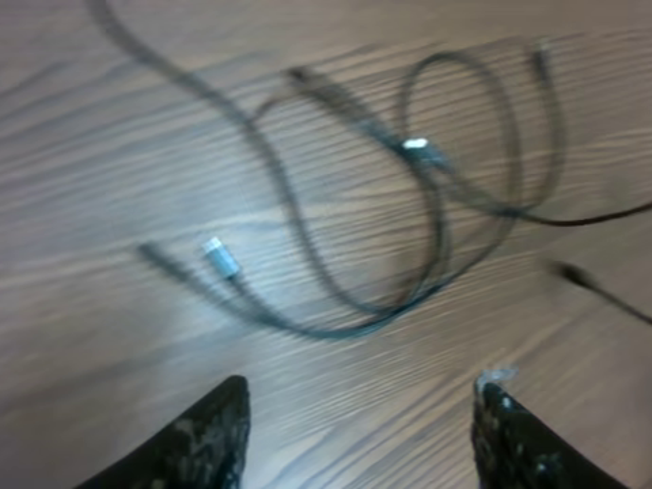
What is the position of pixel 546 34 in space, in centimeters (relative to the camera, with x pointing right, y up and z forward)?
(23.3, 22.2, 44.3)

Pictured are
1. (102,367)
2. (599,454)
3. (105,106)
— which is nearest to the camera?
(102,367)

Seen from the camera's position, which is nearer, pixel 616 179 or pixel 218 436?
pixel 218 436

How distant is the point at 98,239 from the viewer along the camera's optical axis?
0.289 metres

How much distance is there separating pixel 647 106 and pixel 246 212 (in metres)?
0.484

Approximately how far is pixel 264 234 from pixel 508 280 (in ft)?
0.728

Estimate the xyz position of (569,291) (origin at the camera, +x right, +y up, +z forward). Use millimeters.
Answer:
(237, -46, 407)

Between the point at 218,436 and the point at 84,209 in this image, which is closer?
the point at 218,436

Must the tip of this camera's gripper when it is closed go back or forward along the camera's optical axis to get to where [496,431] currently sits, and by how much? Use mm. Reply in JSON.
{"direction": "back", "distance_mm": 19}

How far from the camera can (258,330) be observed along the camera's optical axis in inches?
12.26

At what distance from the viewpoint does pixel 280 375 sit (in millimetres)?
312

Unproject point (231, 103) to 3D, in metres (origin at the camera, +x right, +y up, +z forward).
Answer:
(-0.067, 0.102, 0.327)

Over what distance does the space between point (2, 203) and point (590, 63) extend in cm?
54.4

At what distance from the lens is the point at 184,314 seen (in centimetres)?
29.8

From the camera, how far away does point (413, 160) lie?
0.369 m

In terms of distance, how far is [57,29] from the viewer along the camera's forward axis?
29.8 centimetres

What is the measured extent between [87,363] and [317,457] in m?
0.161

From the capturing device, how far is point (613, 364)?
0.413m

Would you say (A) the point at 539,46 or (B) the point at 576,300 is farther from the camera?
(A) the point at 539,46

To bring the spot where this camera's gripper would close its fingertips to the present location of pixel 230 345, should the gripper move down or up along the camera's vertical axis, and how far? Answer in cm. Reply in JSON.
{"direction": "down", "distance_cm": 3.4}

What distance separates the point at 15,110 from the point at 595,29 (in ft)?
1.810

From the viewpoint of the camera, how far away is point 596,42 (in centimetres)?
46.8

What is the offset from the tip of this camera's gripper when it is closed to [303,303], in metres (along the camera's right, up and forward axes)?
(-0.024, -0.009, 0.229)

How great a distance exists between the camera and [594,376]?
40.3 centimetres

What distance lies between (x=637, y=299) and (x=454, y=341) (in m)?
0.237

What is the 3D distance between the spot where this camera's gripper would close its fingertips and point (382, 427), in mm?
259

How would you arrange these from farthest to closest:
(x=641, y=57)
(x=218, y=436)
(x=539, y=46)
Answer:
(x=641, y=57) > (x=539, y=46) > (x=218, y=436)
